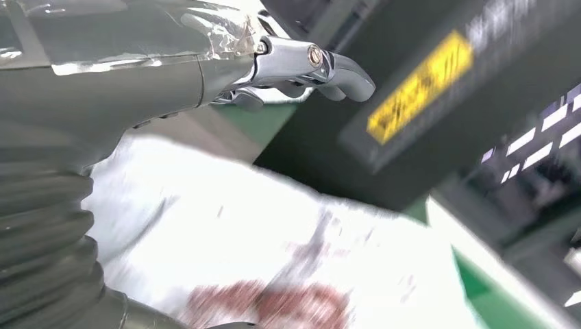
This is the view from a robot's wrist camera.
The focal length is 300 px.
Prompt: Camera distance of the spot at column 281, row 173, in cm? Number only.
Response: 31.2

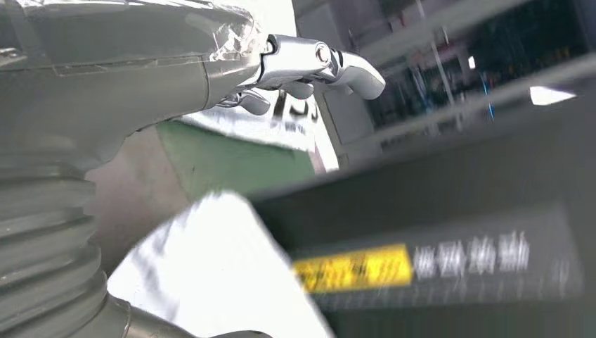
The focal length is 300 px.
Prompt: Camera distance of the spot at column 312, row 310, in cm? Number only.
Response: 23.3

